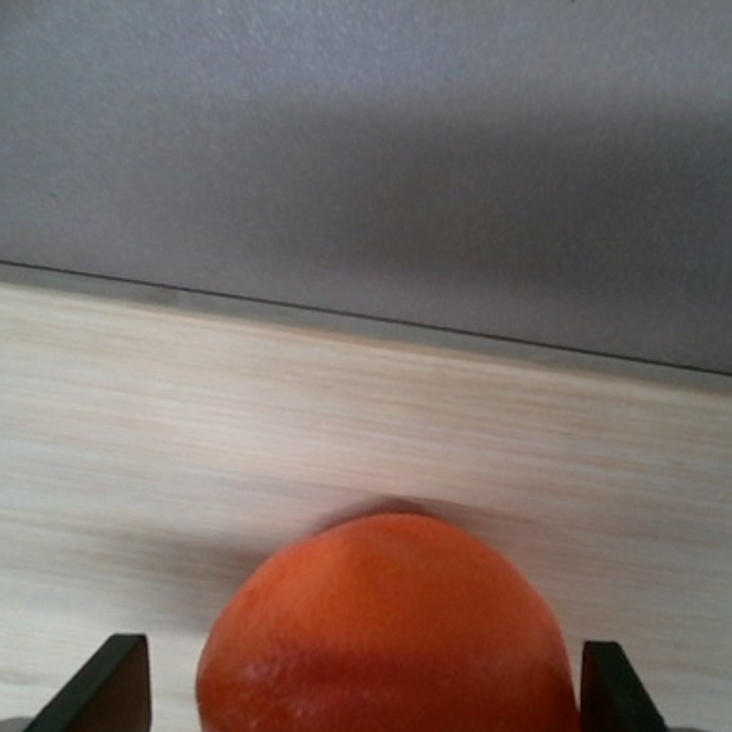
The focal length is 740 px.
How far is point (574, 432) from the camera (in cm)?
15.7
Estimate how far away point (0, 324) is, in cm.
15.5
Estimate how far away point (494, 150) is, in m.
0.15
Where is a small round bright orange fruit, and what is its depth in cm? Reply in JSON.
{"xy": [388, 693], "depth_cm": 12.3}
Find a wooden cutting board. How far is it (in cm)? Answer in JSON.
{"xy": [76, 456], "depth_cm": 16.6}
